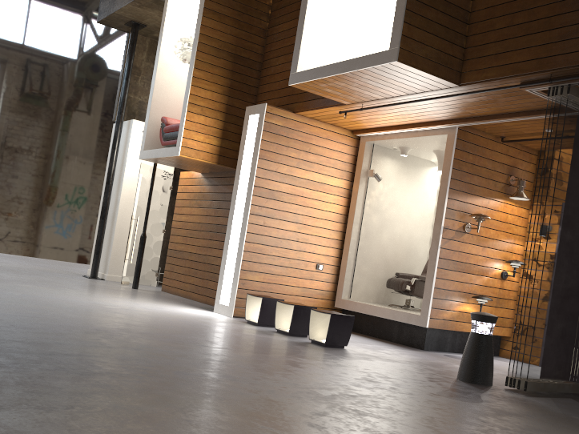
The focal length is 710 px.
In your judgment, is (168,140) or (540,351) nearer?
(540,351)

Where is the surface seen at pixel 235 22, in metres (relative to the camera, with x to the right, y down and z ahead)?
(-0.85, -3.03, 11.20)

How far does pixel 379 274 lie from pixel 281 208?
2029 millimetres

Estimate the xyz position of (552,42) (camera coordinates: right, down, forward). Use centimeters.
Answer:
(252, -167, 681)

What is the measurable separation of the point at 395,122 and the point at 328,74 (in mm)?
2130

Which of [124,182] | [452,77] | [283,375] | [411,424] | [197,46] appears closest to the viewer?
[411,424]

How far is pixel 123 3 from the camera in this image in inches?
522

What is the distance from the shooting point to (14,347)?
4.96 m

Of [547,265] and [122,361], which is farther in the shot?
[547,265]

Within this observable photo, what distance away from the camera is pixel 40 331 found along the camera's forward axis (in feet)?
19.3

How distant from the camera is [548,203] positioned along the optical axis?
6.82 metres

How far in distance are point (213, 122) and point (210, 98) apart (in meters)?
0.37

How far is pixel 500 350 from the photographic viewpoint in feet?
33.8

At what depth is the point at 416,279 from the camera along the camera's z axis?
414 inches

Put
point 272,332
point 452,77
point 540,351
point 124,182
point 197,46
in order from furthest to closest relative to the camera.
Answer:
point 124,182 → point 197,46 → point 272,332 → point 452,77 → point 540,351

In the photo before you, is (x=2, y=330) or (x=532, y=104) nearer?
(x=2, y=330)

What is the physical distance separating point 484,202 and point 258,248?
3.24 metres

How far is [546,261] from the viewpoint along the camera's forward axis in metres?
6.72

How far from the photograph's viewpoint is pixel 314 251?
10.7 metres

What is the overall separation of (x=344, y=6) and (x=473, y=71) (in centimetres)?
231

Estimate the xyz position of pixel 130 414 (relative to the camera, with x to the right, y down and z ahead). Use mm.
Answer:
(-796, 991, 3543)

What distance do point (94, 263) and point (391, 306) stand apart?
6.14 m

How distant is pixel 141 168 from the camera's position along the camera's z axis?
1335 centimetres
